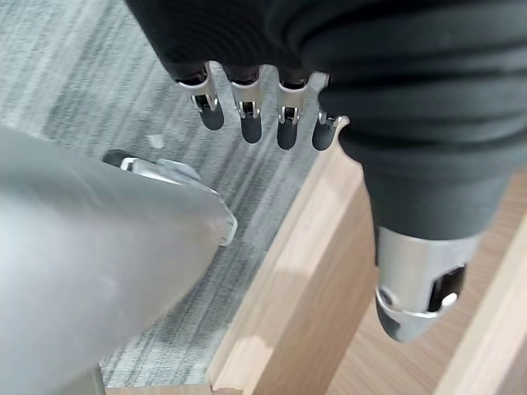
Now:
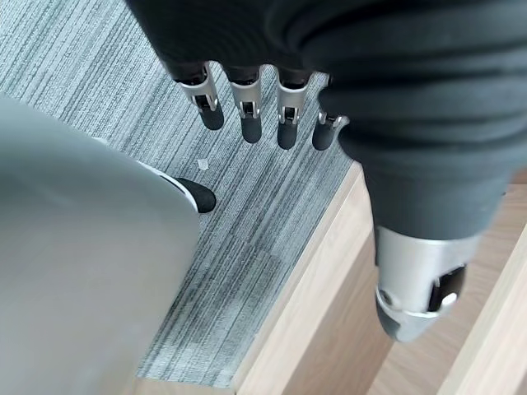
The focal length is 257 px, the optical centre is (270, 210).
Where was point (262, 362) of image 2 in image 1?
[238, 352]
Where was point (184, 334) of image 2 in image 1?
[149, 335]
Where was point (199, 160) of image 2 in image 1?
[152, 137]
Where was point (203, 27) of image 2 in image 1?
on the gripper
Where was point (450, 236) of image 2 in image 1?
on the gripper
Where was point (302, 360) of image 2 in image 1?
[279, 344]
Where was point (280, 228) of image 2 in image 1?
[251, 212]
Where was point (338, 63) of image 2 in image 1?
on the gripper
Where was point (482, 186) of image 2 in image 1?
on the gripper
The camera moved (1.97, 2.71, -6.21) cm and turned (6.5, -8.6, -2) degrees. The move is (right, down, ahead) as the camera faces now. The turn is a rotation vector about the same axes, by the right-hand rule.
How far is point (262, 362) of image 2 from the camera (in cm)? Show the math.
Match in image 1: (238, 352)
Lens distortion: small
Corrected for the turn = (238, 352) rotated by (-6.5, 8.6, 2) degrees = (270, 391)
Parallax in y = 391 - 362 = 29 px
Pixels from centre = 391 - 210 = 181 px
Depth = (focal length * move down - pixels from centre * move ahead) / parallax = (257 * 2.71 - 181 * (-6.21)) / 29 = (696.47 - (-1124.01)) / 29 = 1820.48 / 29 = 62.8 cm
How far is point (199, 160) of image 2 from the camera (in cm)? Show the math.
Match in image 1: (152, 137)
Lens distortion: small
Corrected for the turn = (152, 137) rotated by (-6.5, 8.6, 2) degrees = (200, 168)
Parallax in y = 168 - 160 = 8 px, too small to triangulate
Depth by eye ≈ 59.9 cm
